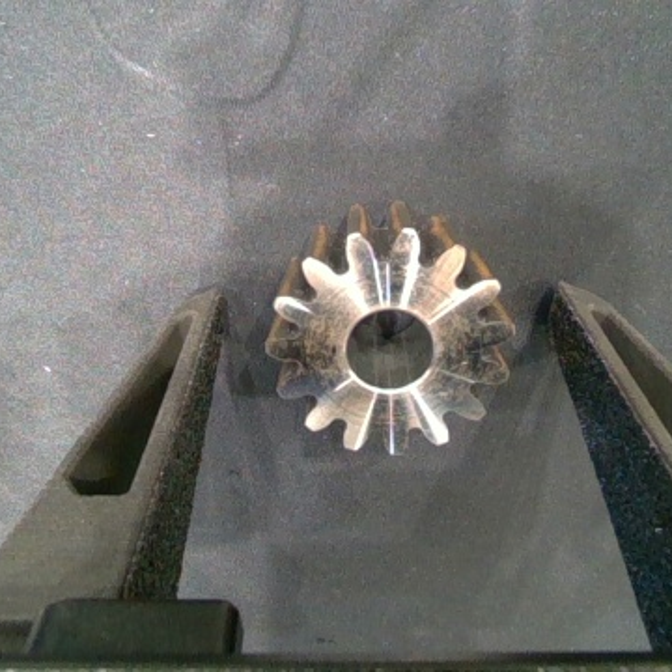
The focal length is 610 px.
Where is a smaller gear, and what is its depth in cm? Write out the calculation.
Location: (389, 348)
Opposite edges: (309, 252), (466, 417)
Span in the image = sqrt((466 - 309)**2 + (417 - 252)**2) = 228 px
True span ~ 4.0 cm
Distance from the camera = focal length * true span / span in the image = 610 * 4.0 / 228 = 10.7 cm
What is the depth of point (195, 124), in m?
0.11
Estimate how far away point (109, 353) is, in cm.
13.3
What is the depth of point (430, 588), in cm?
15.5
